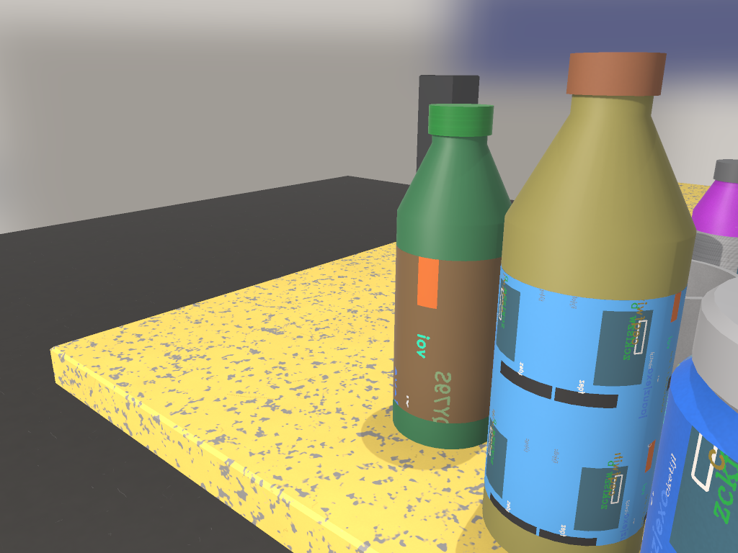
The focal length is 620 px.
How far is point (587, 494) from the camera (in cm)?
22.2
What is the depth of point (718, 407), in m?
0.114
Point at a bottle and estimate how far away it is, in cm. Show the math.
Pixel: (587, 321)
Edges: (498, 295), (682, 310)
Size in the image = sqrt((682 - 498)**2 + (310 - 295)**2) = 185 px
True size ~ 6.2 cm
Distance from the camera = focal length * true size / size in the image = 620 * 6.2 / 185 = 20.8 cm
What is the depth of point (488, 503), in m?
0.255
